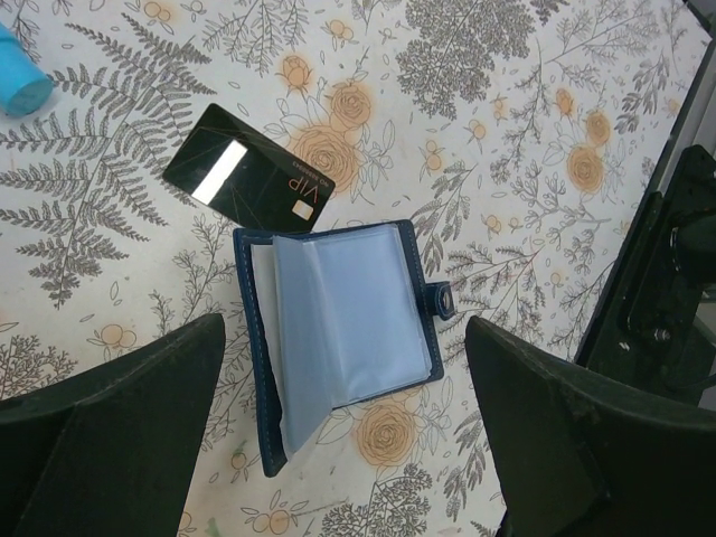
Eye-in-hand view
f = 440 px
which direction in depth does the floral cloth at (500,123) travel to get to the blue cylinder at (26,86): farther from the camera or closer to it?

Closer.

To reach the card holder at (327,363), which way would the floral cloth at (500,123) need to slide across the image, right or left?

Left.

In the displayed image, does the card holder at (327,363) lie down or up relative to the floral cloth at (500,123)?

Down.

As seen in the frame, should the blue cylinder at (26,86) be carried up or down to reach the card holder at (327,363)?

Down.

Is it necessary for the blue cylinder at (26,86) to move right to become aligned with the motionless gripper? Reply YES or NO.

YES.

